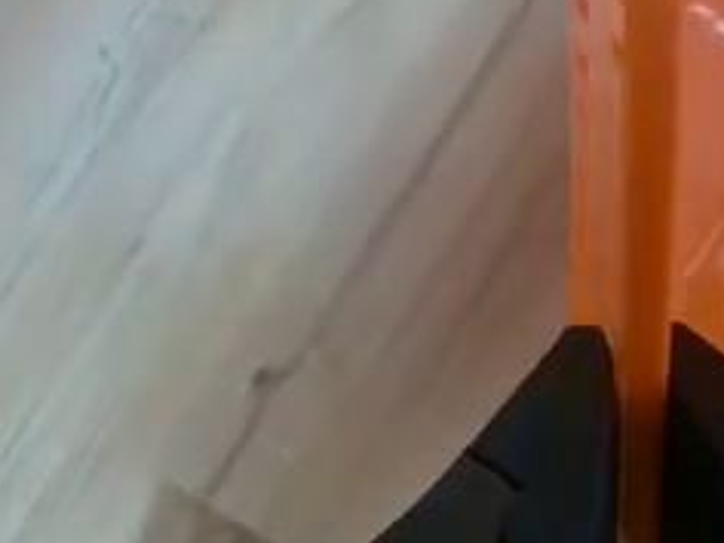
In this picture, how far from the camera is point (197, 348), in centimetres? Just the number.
18.0
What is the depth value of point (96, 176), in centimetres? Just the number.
17.8
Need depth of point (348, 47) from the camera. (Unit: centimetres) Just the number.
17.5
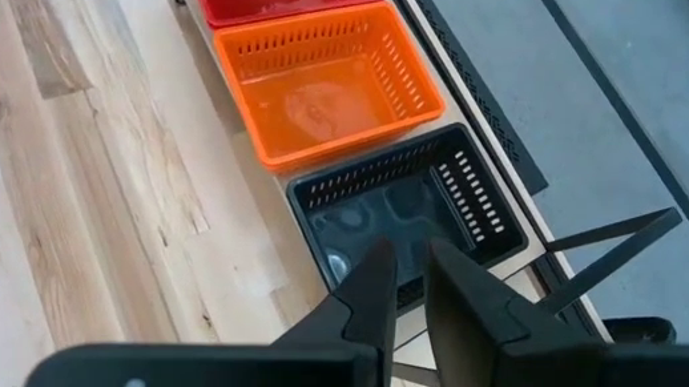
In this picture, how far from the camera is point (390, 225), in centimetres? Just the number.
36.7
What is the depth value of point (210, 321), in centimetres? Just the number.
35.9
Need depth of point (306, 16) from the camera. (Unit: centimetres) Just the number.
34.0
